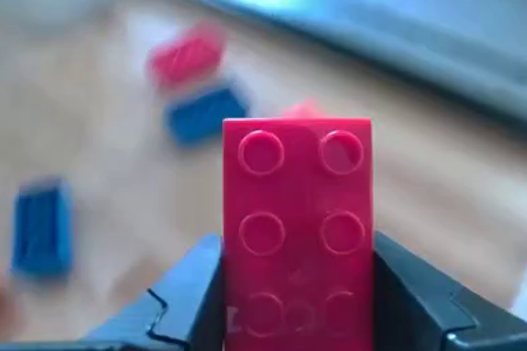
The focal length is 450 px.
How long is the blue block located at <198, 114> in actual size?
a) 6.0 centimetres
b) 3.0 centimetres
a) 6.0 centimetres
